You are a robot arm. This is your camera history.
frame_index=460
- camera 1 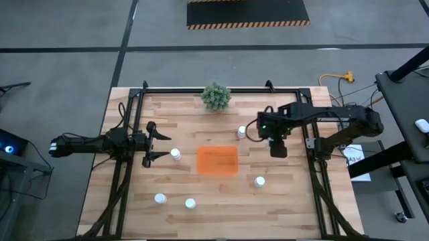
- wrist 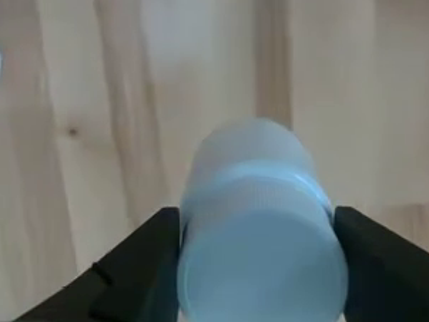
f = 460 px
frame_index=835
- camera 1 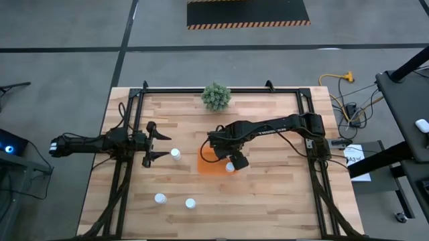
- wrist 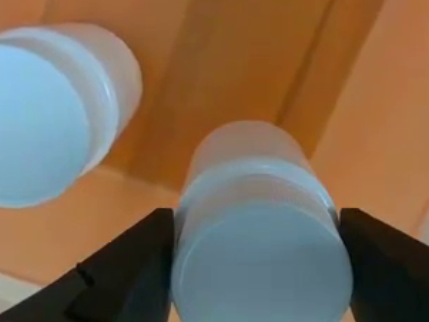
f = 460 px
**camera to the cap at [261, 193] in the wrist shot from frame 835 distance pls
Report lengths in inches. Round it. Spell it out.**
Four inches.

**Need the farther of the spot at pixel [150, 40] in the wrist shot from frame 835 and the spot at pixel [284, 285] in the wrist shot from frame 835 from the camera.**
The spot at pixel [150, 40] in the wrist shot from frame 835.

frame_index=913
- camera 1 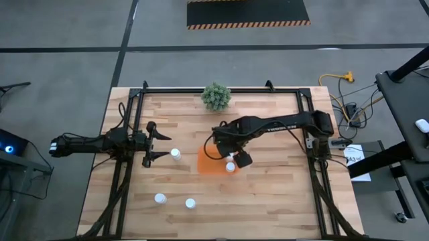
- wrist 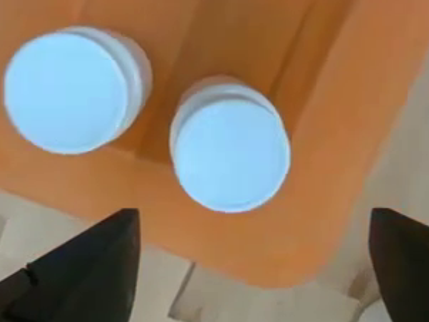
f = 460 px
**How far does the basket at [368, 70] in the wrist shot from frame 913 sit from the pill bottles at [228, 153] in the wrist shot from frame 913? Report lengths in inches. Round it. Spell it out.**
Four inches.

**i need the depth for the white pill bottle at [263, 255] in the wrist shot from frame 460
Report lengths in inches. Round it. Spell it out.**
Four inches.

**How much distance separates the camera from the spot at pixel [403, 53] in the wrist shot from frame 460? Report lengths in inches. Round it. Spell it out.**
Ten inches.

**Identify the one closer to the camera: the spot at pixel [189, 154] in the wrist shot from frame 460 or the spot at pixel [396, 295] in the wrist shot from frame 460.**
The spot at pixel [396, 295] in the wrist shot from frame 460.

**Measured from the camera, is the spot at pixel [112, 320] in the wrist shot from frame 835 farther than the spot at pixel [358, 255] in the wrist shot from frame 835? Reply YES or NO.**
NO.

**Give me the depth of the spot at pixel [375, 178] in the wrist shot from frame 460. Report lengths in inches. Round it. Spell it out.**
Ten inches.

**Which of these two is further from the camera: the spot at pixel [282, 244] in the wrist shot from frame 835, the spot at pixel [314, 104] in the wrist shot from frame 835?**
The spot at pixel [314, 104] in the wrist shot from frame 835.

